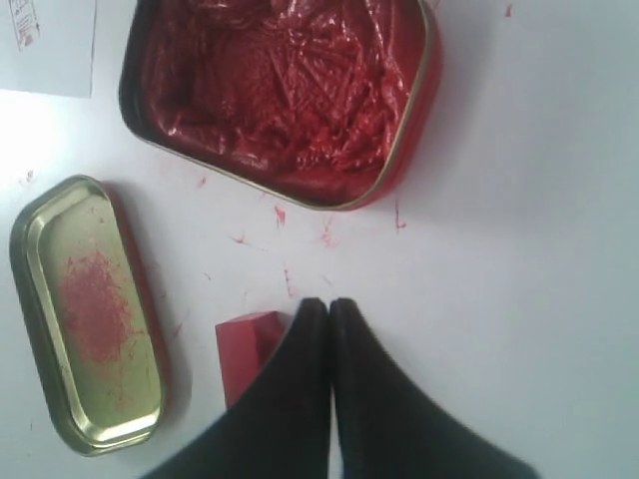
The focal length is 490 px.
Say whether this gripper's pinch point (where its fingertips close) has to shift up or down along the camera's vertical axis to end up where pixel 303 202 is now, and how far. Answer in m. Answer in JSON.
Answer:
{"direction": "up", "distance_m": 0.039}

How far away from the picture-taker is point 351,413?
0.229 feet

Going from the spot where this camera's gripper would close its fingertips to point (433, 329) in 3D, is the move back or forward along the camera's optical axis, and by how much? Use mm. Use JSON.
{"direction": "forward", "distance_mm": 52}

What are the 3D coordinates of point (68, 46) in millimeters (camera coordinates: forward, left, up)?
(265, 133, 91)

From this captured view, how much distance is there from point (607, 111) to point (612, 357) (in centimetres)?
7.4

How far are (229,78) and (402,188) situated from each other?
8.6 cm

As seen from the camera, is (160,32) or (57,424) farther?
(57,424)

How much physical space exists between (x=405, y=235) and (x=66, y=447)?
0.222 m

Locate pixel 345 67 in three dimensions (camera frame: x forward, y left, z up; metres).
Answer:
(0.179, -0.010, 0.054)

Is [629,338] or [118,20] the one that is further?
[118,20]

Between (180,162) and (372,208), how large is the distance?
0.318 ft

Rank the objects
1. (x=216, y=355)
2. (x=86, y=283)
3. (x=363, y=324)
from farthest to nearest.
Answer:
(x=86, y=283), (x=216, y=355), (x=363, y=324)

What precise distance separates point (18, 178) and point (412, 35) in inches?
9.41

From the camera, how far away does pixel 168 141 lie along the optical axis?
0.212 metres

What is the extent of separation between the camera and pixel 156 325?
0.229 m

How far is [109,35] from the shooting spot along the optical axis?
0.250 metres

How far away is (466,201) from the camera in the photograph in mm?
167

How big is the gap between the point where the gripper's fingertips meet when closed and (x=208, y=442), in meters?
0.059

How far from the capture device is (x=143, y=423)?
0.774ft

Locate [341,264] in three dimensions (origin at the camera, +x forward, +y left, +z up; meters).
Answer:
(0.189, -0.009, -0.018)

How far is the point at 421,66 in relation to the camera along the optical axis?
0.527ft

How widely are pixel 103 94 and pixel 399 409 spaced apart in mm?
236

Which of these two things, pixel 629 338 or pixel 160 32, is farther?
pixel 160 32

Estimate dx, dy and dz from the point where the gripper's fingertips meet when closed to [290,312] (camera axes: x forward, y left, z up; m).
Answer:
(0.079, 0.013, -0.005)

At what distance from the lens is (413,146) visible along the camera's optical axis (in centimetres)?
17.4

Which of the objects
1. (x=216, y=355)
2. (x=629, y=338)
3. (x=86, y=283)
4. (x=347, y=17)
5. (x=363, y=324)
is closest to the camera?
(x=363, y=324)

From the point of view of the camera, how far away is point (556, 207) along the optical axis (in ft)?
0.508
